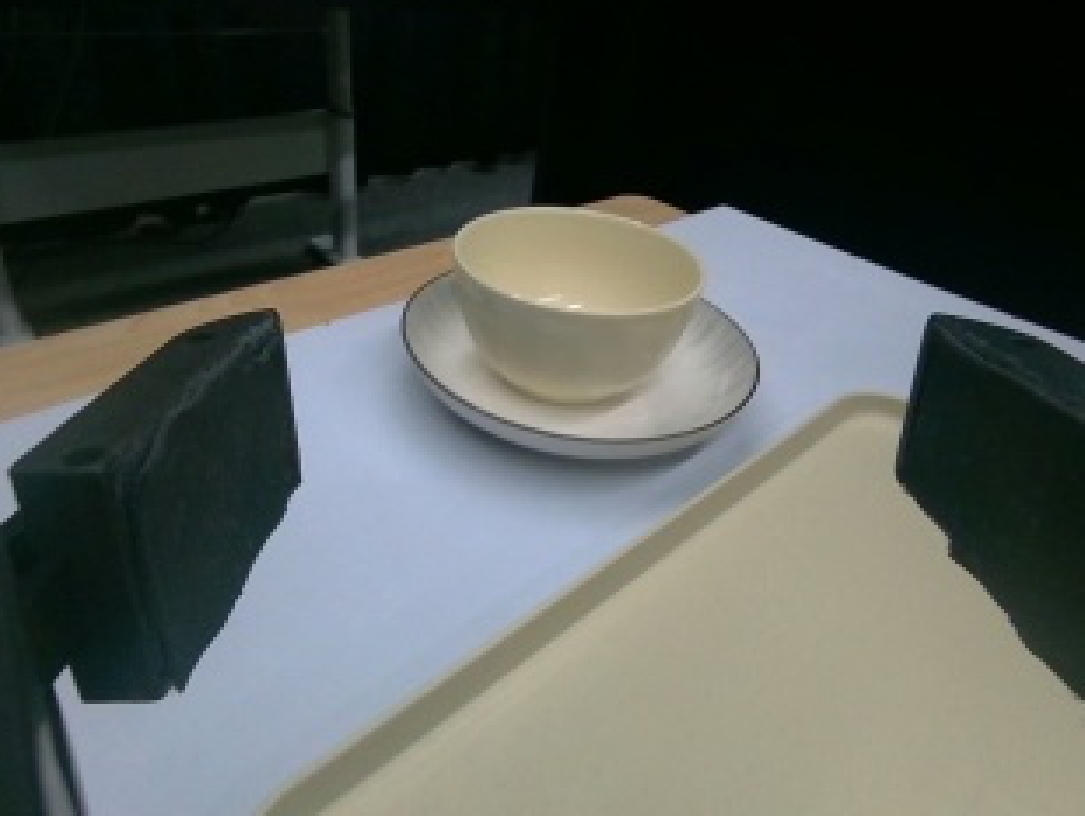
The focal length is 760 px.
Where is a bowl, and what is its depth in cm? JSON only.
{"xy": [579, 281], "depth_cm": 42.3}
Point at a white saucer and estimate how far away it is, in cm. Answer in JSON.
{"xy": [666, 411], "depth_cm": 38.2}
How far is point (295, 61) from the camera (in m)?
1.972
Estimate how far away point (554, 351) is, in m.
0.332
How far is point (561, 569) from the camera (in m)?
0.296
